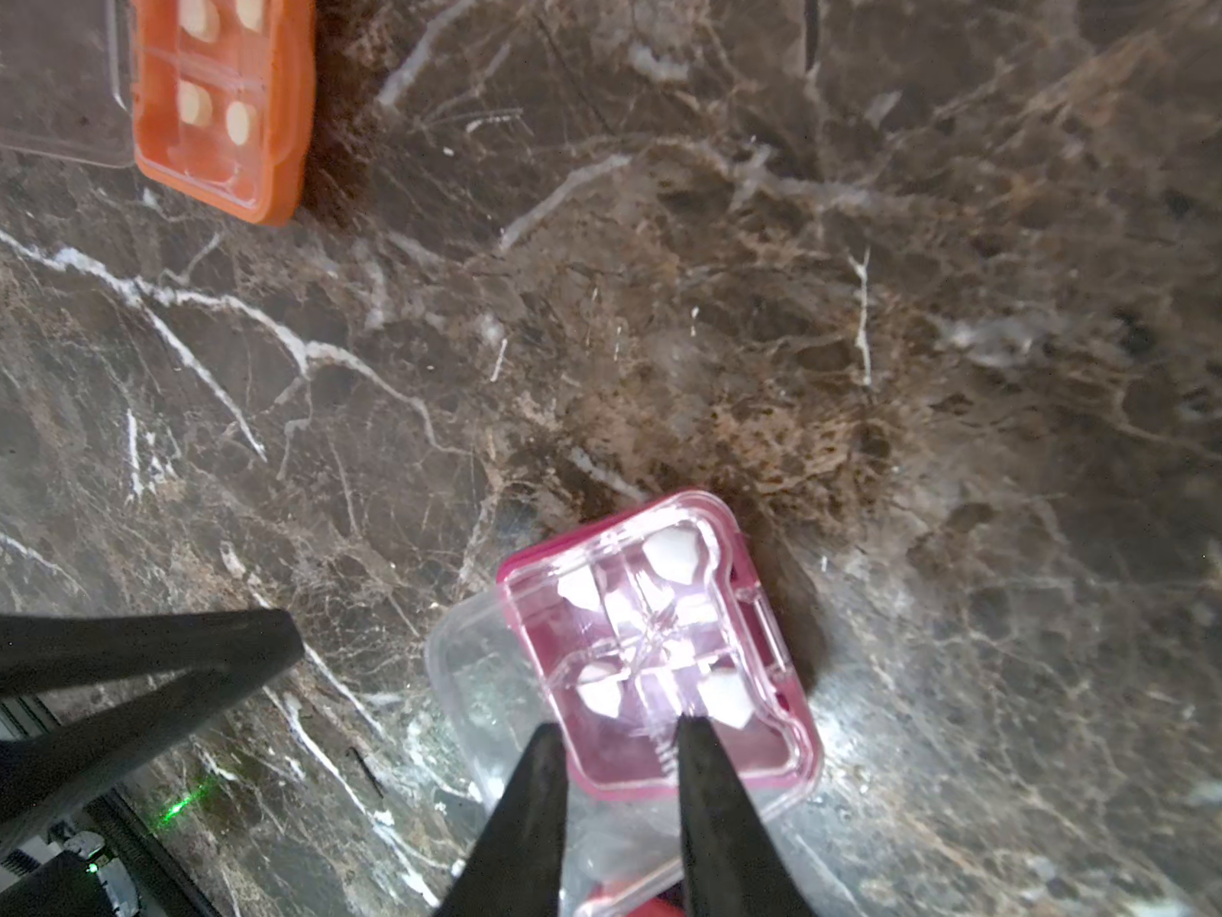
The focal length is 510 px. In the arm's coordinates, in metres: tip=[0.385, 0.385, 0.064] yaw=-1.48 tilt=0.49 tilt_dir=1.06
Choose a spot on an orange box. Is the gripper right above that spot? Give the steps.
Orange box: at (250, 68)
Spot straight below the gripper: (686, 642)
Gap right in the image ≈ -0.136 m
Gap up in the image ≈ 0.142 m
Image right, in the arm's axes = (cos(yaw), sin(yaw)) = (cos(-1.48), sin(-1.48)) = (0.091, -0.996)
Image up, in the arm's axes = (-sin(yaw), cos(yaw)) = (0.996, 0.091)
Move = gap right × image right + gap up × image up = -0.136 × (0.091, -0.996) + 0.142 × (0.996, 0.091) = (0.129, 0.148) m
New position = tip + move = (0.385, 0.385) + (0.129, 0.148) = (0.514, 0.533) m
Distance to move = √(0.129² + 0.148²) = 0.196 m
Lined up (within 0.02 m)? 0.196 ≥ 0.02, so no
